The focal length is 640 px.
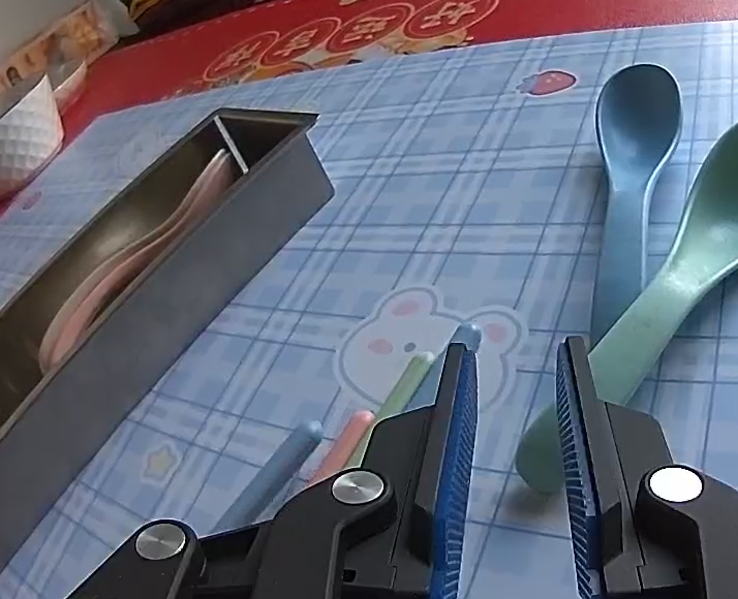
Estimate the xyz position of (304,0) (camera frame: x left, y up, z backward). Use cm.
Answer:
(7.7, 30.3, -60.9)

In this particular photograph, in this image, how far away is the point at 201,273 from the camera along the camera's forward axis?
0.262m

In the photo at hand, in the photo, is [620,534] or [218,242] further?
[218,242]

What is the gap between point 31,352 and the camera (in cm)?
29.8

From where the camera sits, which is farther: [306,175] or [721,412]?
[306,175]

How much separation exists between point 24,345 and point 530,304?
0.817ft

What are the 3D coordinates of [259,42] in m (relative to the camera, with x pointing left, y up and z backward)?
(0.110, 0.233, -0.558)

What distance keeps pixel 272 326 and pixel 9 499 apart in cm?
13.4

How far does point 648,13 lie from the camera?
31.6 centimetres

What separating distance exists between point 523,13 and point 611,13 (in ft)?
0.218

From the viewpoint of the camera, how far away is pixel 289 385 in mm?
228

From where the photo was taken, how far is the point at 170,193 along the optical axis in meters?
0.333

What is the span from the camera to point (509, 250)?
229 millimetres

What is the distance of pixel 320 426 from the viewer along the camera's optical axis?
0.209 meters

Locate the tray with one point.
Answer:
(190,312)

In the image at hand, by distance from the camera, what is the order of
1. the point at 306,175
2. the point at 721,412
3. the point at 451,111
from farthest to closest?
the point at 451,111 → the point at 306,175 → the point at 721,412

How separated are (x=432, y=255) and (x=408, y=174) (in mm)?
63

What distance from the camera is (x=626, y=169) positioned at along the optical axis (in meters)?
0.213
